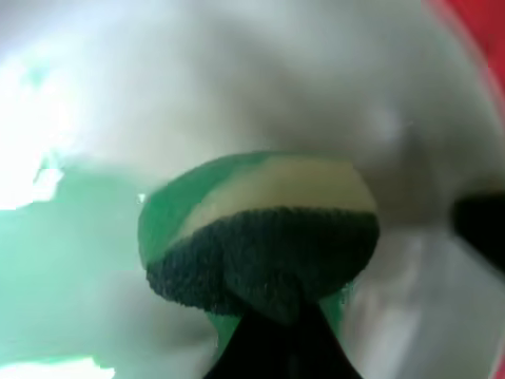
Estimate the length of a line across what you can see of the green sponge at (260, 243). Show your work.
Actual size: about 4.5 cm
Edges: (240, 154), (278, 321)
Size in pixels = sqrt((278 - 240)^2 + (321 - 154)^2) = 171 px
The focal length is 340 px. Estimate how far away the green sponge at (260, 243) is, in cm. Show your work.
Depth = focal length * actual size / size in pixels = 340 * 4.5 / 171 = 8.9 cm
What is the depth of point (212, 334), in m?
0.101
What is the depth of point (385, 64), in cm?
10.0
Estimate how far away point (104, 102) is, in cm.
8.4
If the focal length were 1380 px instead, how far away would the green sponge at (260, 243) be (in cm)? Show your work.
Depth = focal length * actual size / size in pixels = 1380 * 4.5 / 171 = 36.3 cm
